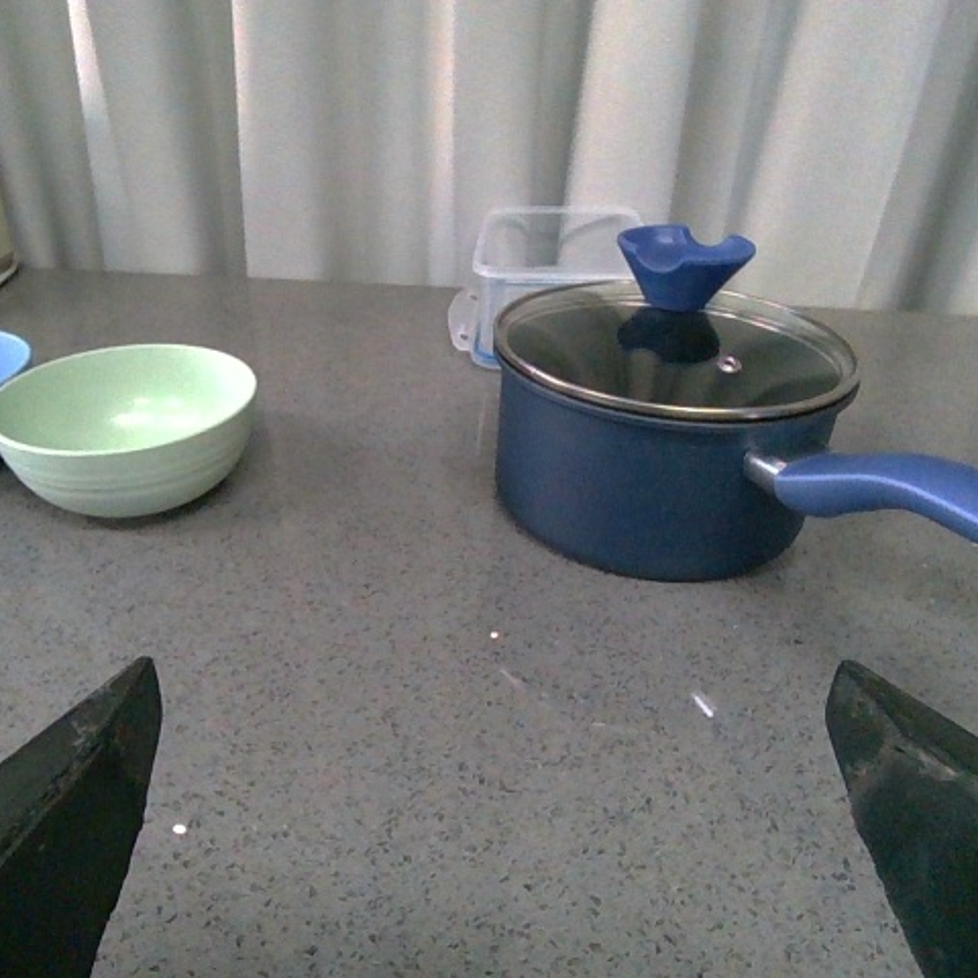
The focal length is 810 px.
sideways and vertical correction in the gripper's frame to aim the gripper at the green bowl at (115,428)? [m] To line the gripper up with the green bowl at (115,428) in its own frame, it should move 0.184 m to the left and 0.133 m down.
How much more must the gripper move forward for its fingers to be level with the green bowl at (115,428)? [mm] That'd be 356 mm.
